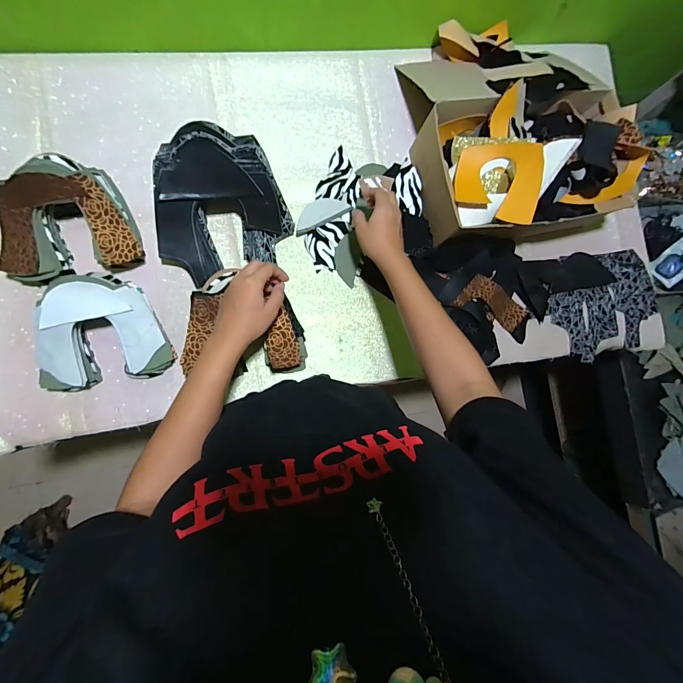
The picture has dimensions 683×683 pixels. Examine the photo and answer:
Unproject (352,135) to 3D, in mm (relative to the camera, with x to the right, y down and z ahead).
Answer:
(20, -365, 608)

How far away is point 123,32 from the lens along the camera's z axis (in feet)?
1.784

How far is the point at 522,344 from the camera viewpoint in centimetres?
62.9

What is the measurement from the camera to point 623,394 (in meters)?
0.781

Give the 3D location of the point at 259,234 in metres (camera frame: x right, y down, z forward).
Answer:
(-0.131, -0.171, 0.550)

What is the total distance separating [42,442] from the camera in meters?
0.504

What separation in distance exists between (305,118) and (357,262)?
0.270 meters

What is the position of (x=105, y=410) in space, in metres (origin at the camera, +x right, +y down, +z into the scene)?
(-0.355, 0.104, 0.517)

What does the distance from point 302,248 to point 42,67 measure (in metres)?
0.485

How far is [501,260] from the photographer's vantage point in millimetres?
626

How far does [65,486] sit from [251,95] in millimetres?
1317

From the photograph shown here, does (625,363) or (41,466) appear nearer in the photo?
(625,363)

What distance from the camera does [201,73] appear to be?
0.575m

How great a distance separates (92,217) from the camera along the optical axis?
0.486 metres

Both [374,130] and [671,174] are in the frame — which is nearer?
[374,130]

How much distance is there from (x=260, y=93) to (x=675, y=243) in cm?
88.3

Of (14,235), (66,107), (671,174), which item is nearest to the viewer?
(14,235)

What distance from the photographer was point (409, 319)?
1.460 feet

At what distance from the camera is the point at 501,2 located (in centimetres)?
57.7

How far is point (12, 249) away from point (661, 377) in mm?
1247

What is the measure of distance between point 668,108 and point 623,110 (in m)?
0.420

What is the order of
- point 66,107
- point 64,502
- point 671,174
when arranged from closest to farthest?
point 66,107 → point 671,174 → point 64,502
